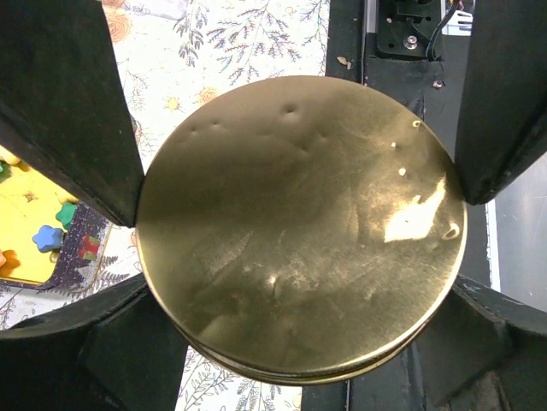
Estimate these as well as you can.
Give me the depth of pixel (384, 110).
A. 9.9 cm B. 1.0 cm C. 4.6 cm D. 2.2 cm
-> A. 9.9 cm
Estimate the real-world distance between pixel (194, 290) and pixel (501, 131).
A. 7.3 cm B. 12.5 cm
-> A. 7.3 cm
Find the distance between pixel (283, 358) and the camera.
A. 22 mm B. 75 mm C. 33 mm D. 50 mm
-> B. 75 mm
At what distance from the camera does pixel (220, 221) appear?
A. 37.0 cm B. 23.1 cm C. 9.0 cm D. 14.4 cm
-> C. 9.0 cm
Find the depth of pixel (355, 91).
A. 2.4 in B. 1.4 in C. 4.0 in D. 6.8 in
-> C. 4.0 in
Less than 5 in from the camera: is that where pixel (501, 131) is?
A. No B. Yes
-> B. Yes
